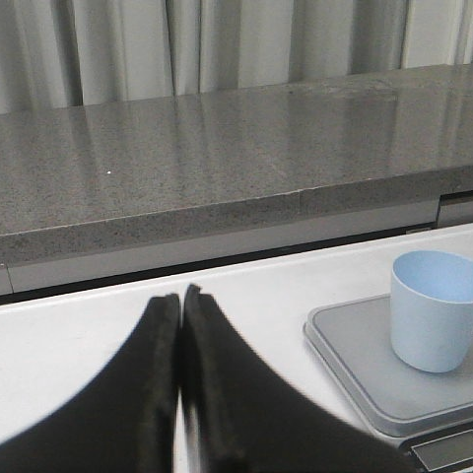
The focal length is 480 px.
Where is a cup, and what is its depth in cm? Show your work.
Location: (434, 314)
Edges: (437, 372), (444, 252)
Size in pixels = sqrt((444 - 437)^2 + (372 - 252)^2) = 120 px
True size ≈ 10.0 cm
Distance from the camera = focal length * true size / size in pixels = 480 * 10.0 / 120 = 40.0 cm
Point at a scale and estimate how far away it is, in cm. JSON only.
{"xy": [437, 416], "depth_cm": 37.7}
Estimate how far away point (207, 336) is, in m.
0.095
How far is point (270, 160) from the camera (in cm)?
71.8
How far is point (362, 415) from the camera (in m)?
0.400
